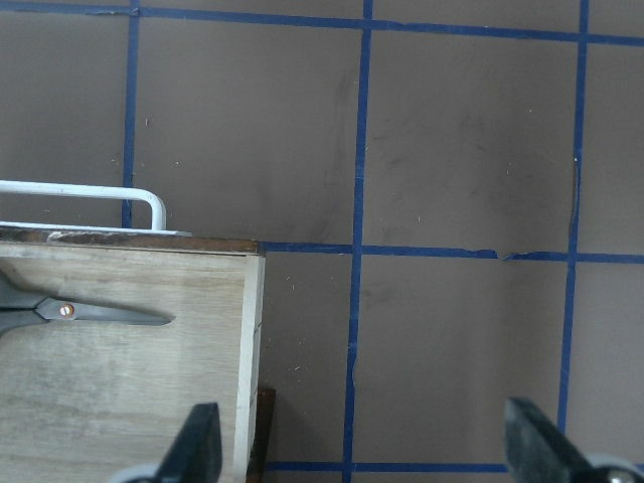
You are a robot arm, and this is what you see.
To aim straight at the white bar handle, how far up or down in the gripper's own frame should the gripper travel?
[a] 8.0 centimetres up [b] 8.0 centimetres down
[a]
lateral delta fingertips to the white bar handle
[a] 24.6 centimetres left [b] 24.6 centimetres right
[a]
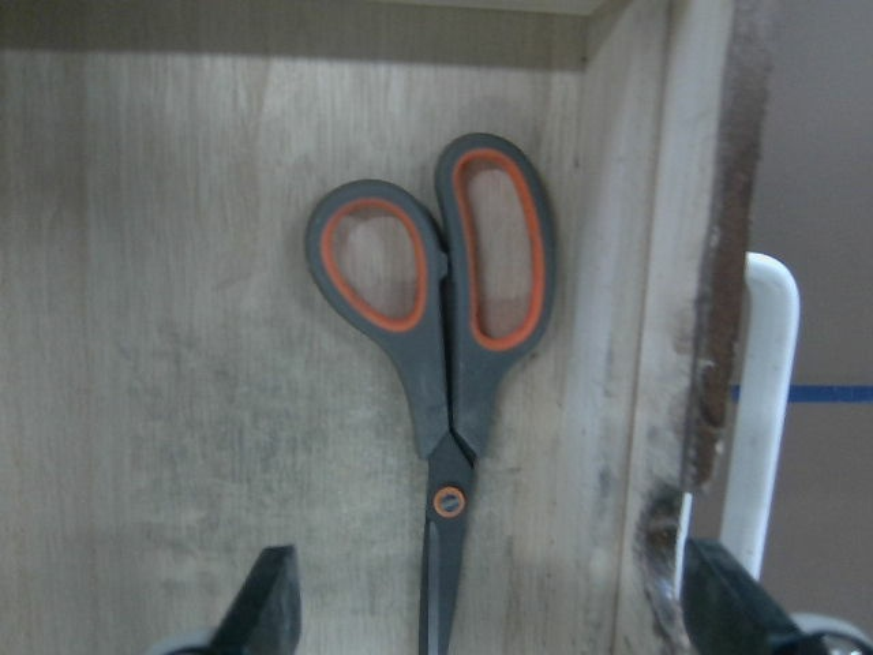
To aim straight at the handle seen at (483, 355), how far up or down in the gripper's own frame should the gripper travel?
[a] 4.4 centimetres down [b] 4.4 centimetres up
[b]
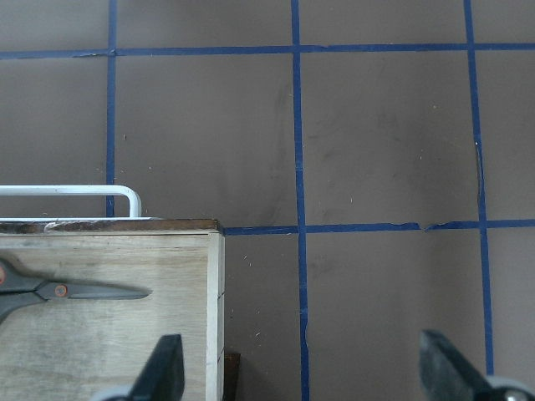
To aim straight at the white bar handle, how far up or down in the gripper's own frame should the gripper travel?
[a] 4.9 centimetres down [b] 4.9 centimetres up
[b]
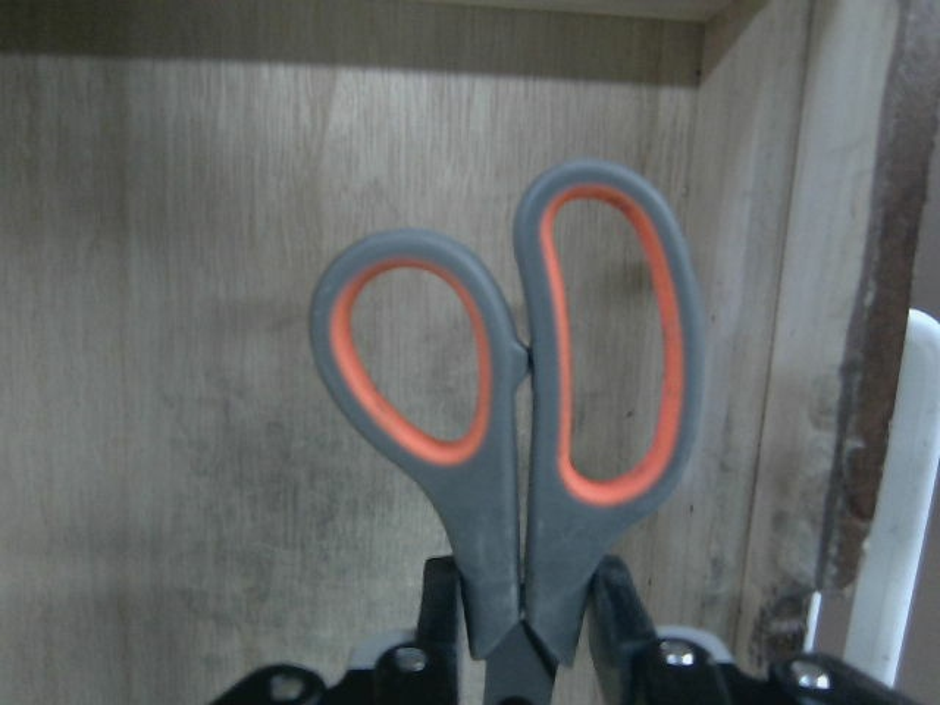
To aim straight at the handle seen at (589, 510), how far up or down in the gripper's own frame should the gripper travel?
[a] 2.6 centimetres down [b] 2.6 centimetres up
[b]
